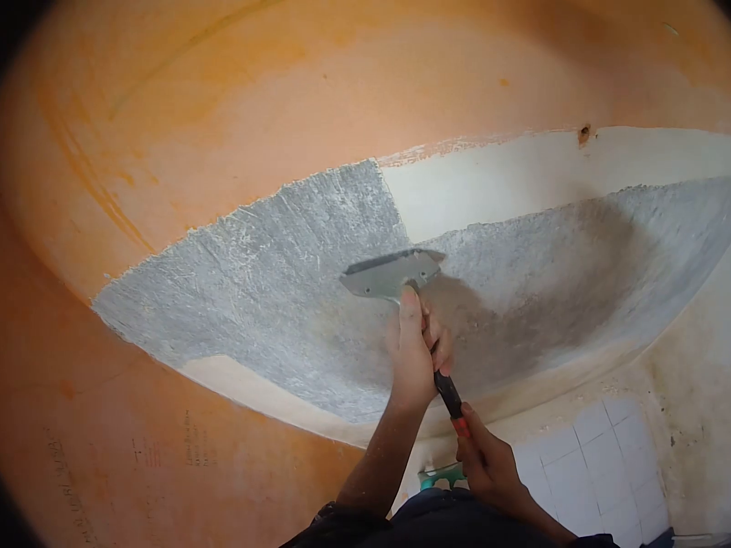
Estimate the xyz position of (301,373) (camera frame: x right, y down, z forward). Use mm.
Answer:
(-124, 190, 509)

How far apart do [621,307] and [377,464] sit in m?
0.74

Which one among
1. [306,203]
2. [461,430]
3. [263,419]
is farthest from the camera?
[263,419]

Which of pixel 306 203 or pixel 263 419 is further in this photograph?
pixel 263 419

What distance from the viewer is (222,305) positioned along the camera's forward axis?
13.10 inches

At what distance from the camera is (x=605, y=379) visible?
146.6 centimetres

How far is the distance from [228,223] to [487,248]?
0.29m

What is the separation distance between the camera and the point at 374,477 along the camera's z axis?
292 millimetres

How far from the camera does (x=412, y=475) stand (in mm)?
1469

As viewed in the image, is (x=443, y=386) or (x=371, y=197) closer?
(x=371, y=197)

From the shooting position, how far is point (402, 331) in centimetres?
28.0

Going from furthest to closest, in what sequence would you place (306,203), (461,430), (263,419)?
1. (263,419)
2. (461,430)
3. (306,203)

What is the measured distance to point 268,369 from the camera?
484 mm

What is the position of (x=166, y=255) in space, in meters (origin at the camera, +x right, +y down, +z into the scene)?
(-0.224, -0.022, 0.257)

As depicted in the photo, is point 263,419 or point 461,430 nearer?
point 461,430

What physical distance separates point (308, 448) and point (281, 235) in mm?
864

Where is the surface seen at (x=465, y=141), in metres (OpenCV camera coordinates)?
(0.083, -0.114, 0.210)

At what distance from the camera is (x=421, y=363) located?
271 millimetres

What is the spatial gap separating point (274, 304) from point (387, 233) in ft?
0.56

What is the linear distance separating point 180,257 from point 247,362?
262 millimetres

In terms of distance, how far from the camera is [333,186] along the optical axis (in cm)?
23.5

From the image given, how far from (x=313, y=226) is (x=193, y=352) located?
347mm

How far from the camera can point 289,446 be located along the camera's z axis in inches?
29.96
